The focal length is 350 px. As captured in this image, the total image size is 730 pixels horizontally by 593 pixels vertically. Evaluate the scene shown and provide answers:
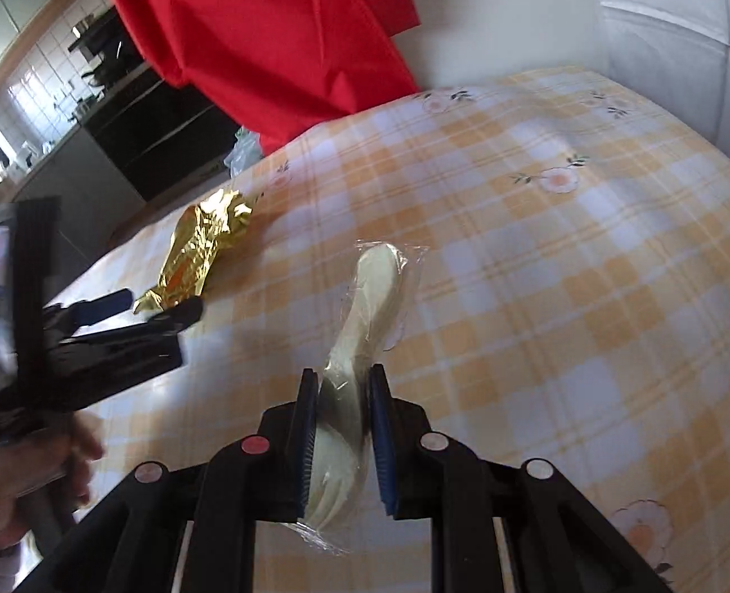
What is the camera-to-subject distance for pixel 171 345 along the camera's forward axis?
157 millimetres

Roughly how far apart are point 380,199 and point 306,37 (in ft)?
0.642

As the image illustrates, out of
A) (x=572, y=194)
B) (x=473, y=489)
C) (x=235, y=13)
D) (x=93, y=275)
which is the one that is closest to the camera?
(x=473, y=489)

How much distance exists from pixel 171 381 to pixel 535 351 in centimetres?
23.8

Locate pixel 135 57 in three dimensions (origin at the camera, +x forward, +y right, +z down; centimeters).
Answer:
(127.0, -125.6, -135.0)

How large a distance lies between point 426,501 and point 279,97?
388 mm

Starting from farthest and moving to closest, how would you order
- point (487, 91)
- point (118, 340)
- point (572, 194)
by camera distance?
1. point (487, 91)
2. point (572, 194)
3. point (118, 340)

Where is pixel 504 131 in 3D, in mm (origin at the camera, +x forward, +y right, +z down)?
(262, 125, -144)

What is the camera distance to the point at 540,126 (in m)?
0.251

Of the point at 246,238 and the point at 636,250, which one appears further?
the point at 246,238

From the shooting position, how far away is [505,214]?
0.684 ft

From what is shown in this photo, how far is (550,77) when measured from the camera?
302 mm

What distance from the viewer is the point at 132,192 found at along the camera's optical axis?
5.385 ft

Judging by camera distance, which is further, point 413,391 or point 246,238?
point 246,238

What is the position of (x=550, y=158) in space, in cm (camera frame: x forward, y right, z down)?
(22.4, 14.4, -10.4)

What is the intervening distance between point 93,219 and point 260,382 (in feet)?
6.994

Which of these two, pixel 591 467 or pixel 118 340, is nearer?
pixel 591 467

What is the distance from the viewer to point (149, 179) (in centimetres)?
162.8

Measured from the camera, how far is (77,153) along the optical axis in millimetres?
1321

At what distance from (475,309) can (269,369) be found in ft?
0.406

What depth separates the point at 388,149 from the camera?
301 mm

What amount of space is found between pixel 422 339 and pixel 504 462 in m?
0.077

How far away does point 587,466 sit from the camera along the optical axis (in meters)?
0.112
